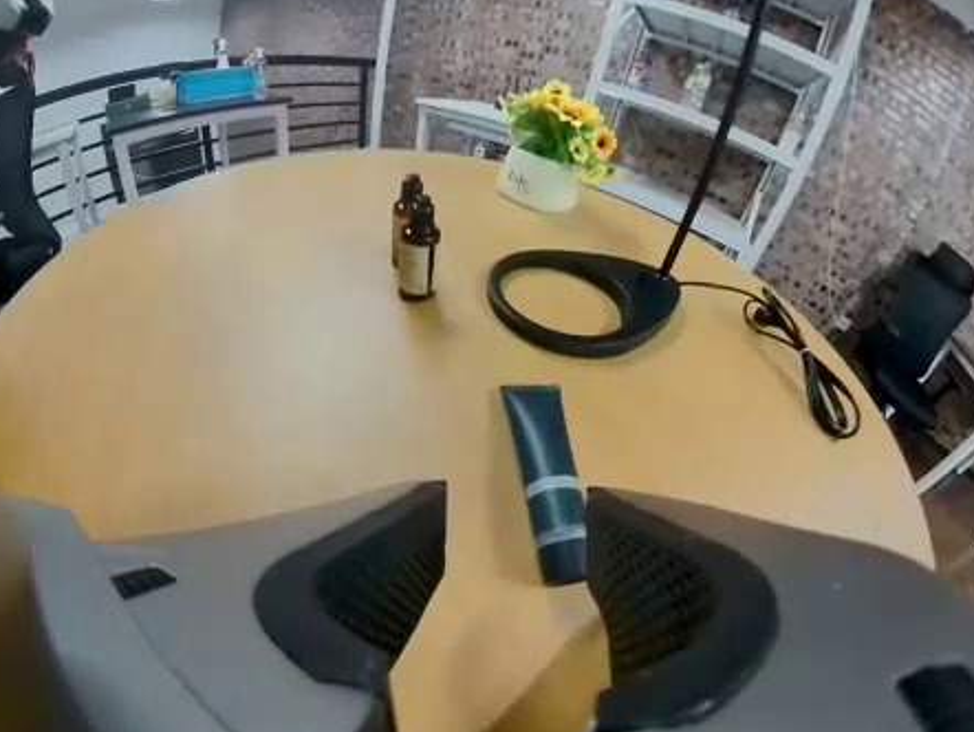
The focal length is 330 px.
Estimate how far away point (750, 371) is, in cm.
29.3
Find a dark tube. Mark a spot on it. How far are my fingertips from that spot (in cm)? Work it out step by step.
Where the fingertips would meet: pixel (500, 477), depth ≈ 10.7 cm
Dark tube: pixel (540, 481), depth ≈ 14.8 cm
Forward = object depth - fingertip depth = 14.8 - 10.7 = 4.1 cm
Right of the fingertips ≈ 1.6 cm
Down from the fingertips ≈ 2.3 cm
Total distance = √(forward² + right² + down²) = √(4.1² + 1.6² + 2.3²) = 5.0 cm
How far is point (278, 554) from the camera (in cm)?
5.0
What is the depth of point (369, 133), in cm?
288.1
